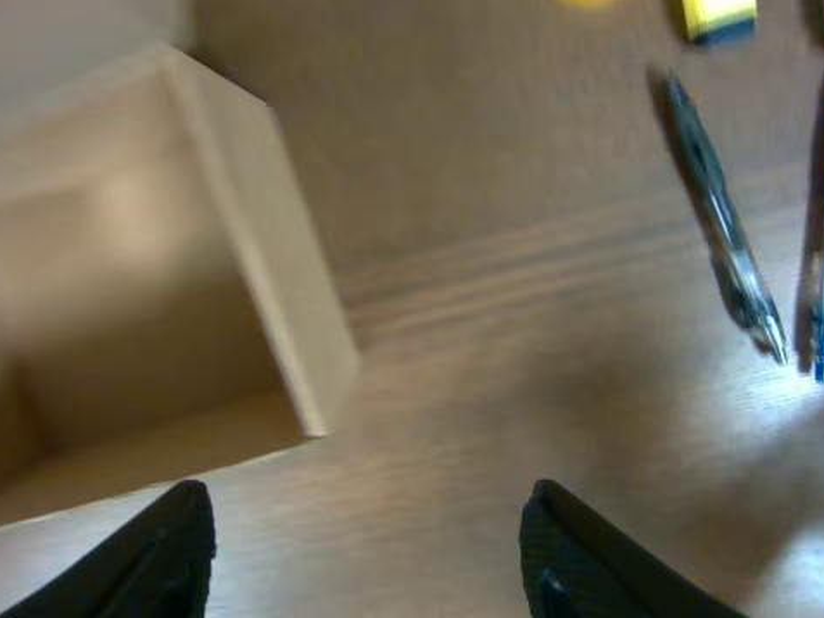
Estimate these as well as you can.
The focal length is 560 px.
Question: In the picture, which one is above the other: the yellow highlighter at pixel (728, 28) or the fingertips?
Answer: the yellow highlighter at pixel (728, 28)

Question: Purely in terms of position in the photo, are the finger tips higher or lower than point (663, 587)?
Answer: higher

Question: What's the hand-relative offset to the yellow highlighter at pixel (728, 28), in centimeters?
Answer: right: 15.0 centimeters, up: 7.6 centimeters, forward: 19.6 centimeters

